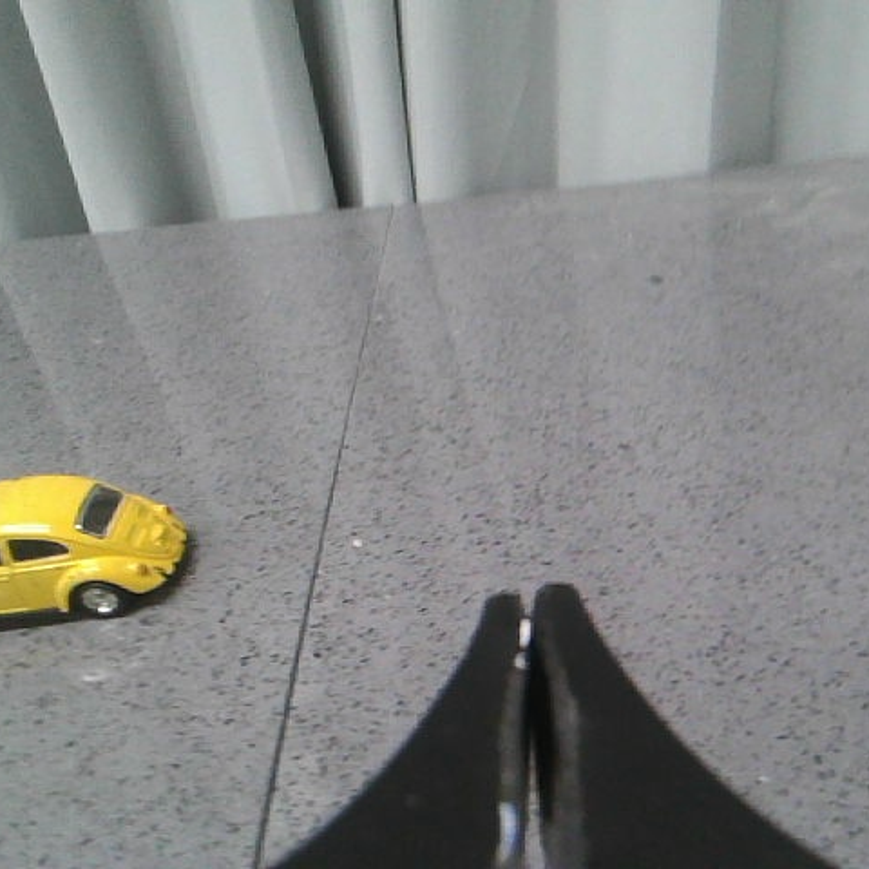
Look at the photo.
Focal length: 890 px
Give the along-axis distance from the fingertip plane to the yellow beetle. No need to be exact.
~17 centimeters

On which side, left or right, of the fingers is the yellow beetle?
left

